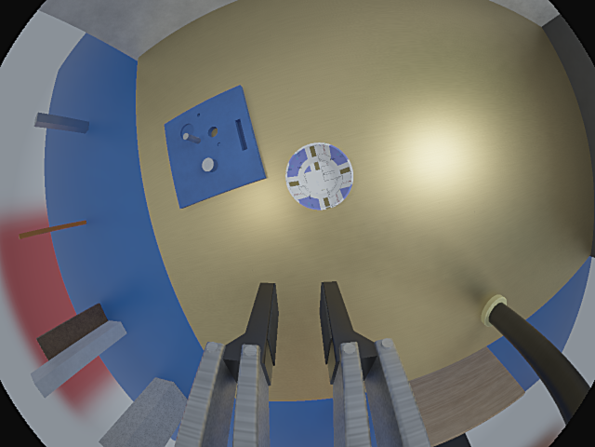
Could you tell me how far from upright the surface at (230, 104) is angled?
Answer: Roughly 90°
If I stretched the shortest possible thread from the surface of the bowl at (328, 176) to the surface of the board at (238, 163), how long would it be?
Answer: Roughly 50 mm
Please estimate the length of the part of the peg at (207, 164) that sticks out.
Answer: Roughly 18 mm
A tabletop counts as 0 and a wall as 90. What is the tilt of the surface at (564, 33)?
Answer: Roughly 90°
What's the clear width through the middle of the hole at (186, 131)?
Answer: Roughly 36 mm
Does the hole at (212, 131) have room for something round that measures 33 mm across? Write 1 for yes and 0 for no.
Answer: 0
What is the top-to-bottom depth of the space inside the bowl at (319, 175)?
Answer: Roughly 39 mm
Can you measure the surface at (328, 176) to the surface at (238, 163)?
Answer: Roughly 165 mm
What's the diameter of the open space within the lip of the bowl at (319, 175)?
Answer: Roughly 103 mm
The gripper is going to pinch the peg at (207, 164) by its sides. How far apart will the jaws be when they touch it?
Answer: Roughly 25 mm
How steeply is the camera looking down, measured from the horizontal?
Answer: Roughly 79°
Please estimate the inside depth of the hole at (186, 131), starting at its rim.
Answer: Roughly 6 mm
